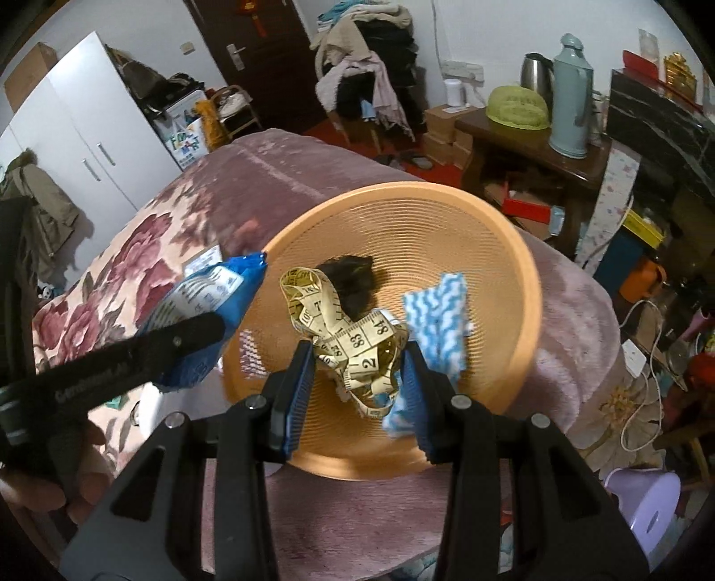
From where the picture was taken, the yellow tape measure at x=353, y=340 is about 4 inches away.
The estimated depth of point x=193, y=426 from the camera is 3 inches.
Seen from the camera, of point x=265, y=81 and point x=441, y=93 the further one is point x=265, y=81.
